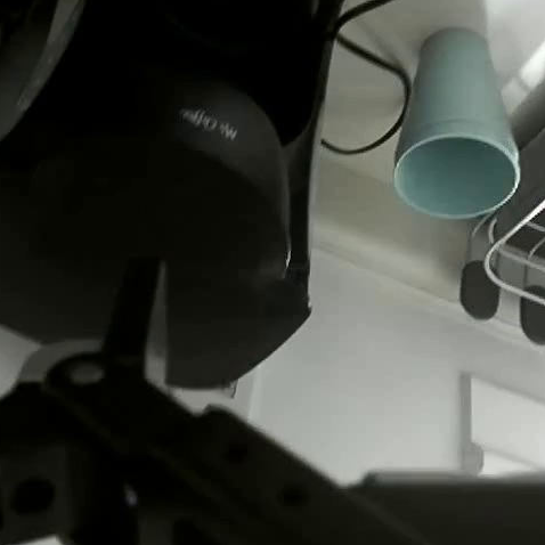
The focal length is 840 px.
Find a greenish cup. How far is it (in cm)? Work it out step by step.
Pixel: (454, 177)
Edge pixels: (408, 113), (512, 137)
Size in pixels = sqrt((512 - 408)^2 + (137 - 113)^2) = 107 px
True size: about 7.7 cm
Depth = focal length * true size / size in pixels = 840 * 7.7 / 107 = 60.4 cm
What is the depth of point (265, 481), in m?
0.088
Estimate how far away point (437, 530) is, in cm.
8.8
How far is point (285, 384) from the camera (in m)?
0.696
